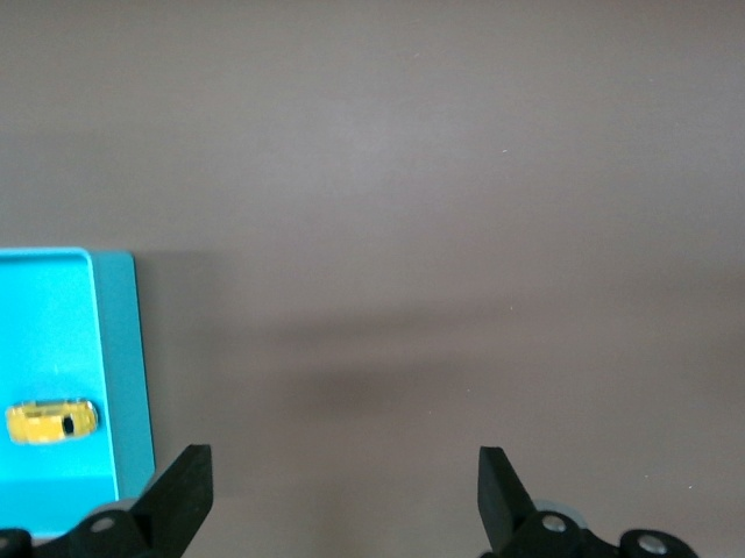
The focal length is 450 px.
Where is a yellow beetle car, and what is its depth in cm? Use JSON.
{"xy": [37, 421], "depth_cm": 54.5}
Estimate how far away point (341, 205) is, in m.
0.552
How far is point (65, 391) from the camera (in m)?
0.583
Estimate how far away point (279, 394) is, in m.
0.586
